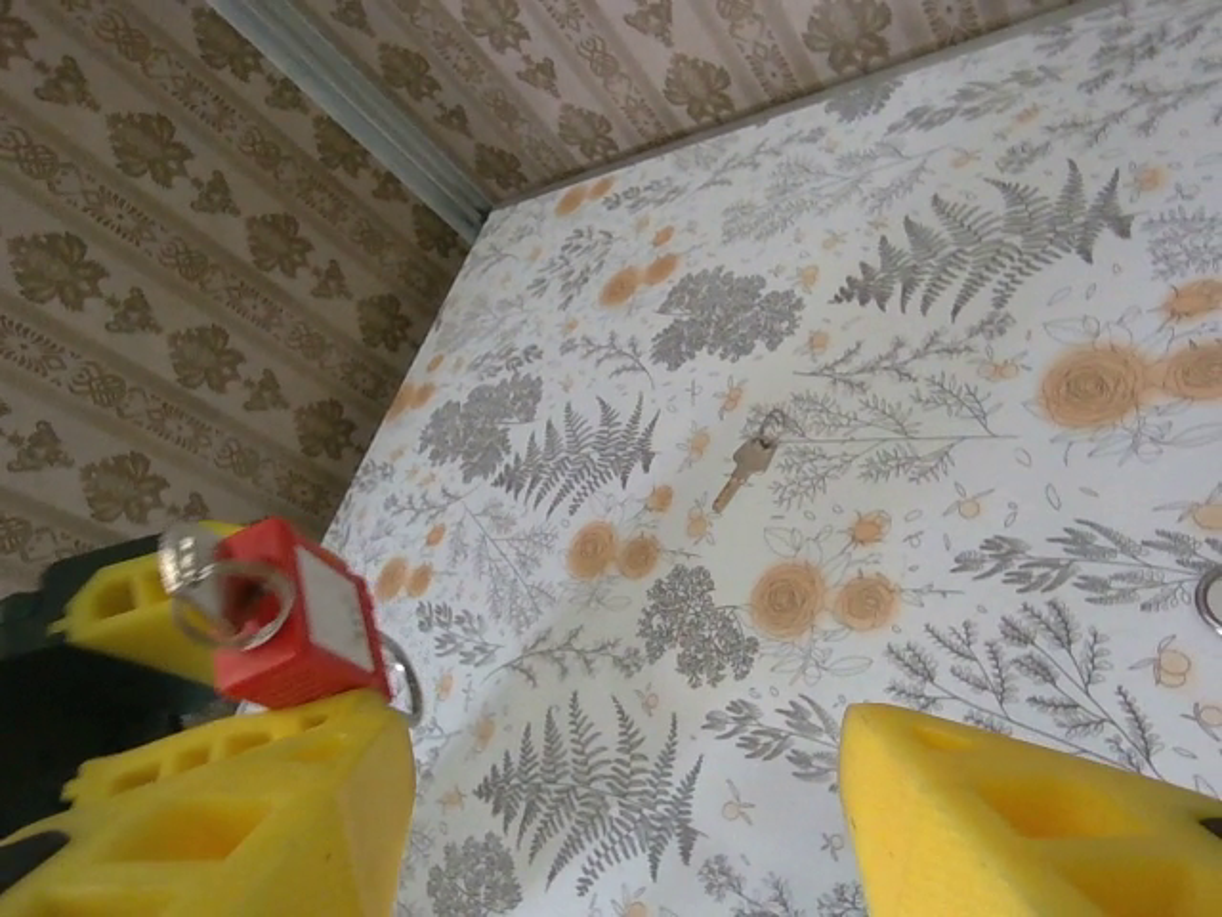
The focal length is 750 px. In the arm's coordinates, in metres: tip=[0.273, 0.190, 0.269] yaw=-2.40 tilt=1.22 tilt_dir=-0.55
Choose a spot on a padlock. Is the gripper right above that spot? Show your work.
Padlock: pixel (293, 612)
Where the gripper would land: below the image
Offset right in the image ≈ -0.089 m
Offset up in the image ≈ 0.046 m
Image right, in the arm's axes = (cos(yaw), sin(yaw)) = (cos(-2.40), sin(-2.40)) = (-0.737, -0.675)
Image up, in the arm's axes = (-sin(yaw), cos(yaw)) = (0.675, -0.737)
Move = offset right × image right + offset up × image up = -0.089 × (-0.737, -0.675) + 0.046 × (0.675, -0.737) = (0.097, 0.026) m
New position = tip + move = (0.273, 0.190) + (0.097, 0.026) = (0.370, 0.216) m
Distance to move = √(0.097² + 0.026²) = 0.100 m
Lined up (within 0.02 m)? 0.100 ≥ 0.02, so no
